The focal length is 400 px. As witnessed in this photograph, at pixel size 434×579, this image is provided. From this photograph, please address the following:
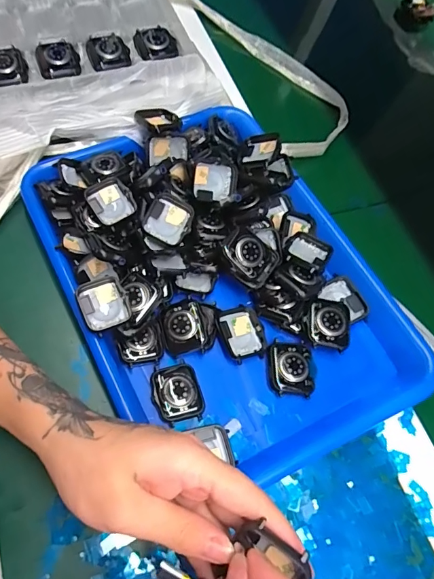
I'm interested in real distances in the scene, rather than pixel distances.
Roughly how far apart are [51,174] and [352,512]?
37.9cm

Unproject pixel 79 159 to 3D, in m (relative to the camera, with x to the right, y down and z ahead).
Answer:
(-0.135, -0.126, 0.381)

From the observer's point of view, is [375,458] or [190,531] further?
[375,458]

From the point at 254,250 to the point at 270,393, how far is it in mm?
119

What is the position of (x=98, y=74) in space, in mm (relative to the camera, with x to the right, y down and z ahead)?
(-113, -199, 371)

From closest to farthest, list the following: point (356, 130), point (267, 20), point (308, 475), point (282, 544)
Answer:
point (282, 544) < point (308, 475) < point (267, 20) < point (356, 130)

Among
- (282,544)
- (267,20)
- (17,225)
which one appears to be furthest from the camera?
(267,20)

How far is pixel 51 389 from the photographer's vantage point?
234 millimetres

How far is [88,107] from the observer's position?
38.1 cm

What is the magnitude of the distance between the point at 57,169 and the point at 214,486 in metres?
0.307

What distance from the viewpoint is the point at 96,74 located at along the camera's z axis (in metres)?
0.370

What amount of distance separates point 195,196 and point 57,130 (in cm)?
15.5

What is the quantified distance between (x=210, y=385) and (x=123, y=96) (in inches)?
11.25

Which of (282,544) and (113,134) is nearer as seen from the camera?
(282,544)

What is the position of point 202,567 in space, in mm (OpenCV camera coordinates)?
(-9, 155, 220)

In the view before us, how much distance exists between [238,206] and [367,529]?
27.4 centimetres

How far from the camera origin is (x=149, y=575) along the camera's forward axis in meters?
0.266

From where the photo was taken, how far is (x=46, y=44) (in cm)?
37.1

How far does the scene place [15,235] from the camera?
358 mm

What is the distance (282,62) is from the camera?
53.3 cm

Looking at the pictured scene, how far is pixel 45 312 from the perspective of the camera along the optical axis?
33.3 centimetres

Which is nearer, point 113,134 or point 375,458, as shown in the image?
point 375,458

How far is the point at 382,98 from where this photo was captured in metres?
1.958
